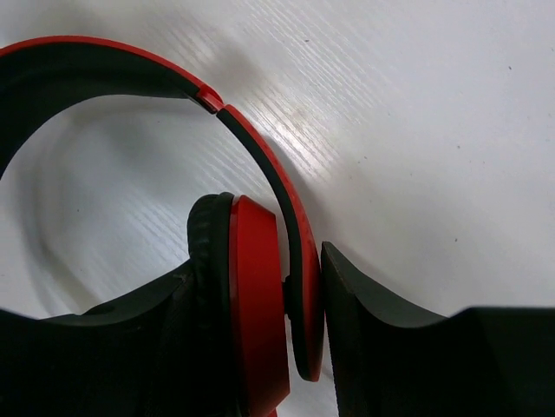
Give an estimate of the distance between pixel (320,206) and pixel (72,216). Measure in cm. Answer in JSON. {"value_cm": 14.4}
Please report the distance between the lens and pixel (72,216). Measure in cm. Answer in JSON. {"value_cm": 19.7}
How much farther into the scene does pixel (320,206) lie than pixel (242,369), in cm? Answer in JSON. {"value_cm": 7.4}
Would you say pixel (281,42) sits under 30cm away from the camera? Answer in JSON. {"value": true}
does pixel (19,188) sit closer to the lens than pixel (205,202) does
Answer in JSON. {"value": false}
What's the depth of pixel (202,62) in this frame, in cm? Answer in JSON. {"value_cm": 17.9}
